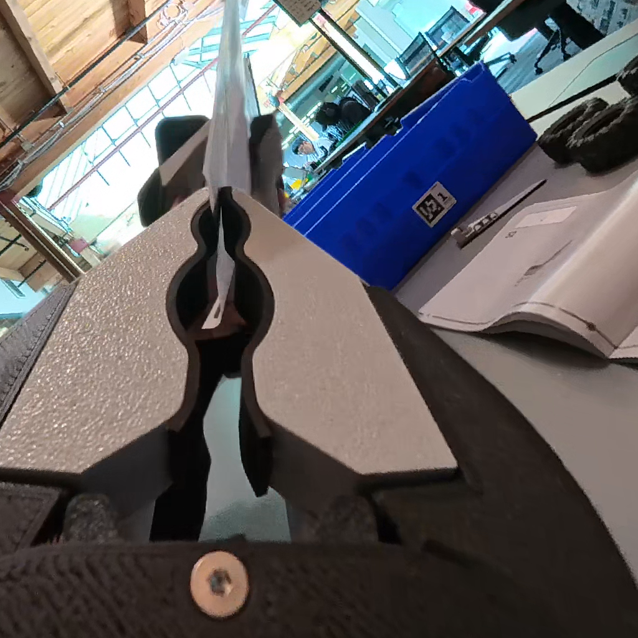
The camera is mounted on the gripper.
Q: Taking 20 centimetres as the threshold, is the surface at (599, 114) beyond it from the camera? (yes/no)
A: Yes.
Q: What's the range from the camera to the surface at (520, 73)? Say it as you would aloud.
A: Four hundred ninety-nine centimetres.
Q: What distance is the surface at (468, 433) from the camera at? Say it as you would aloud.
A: Eight centimetres.
